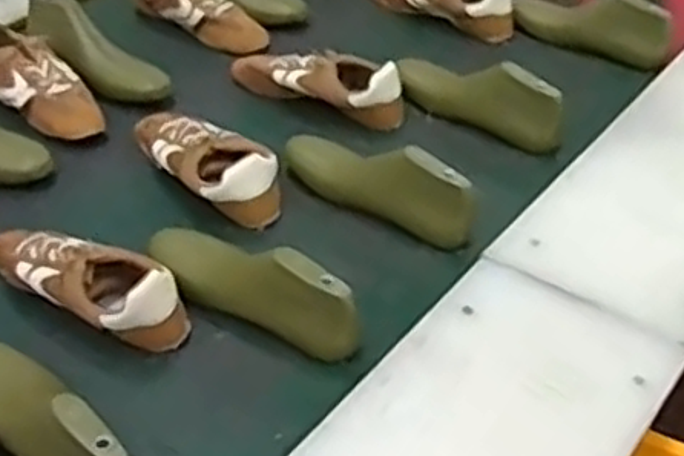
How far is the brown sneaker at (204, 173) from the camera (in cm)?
118.8
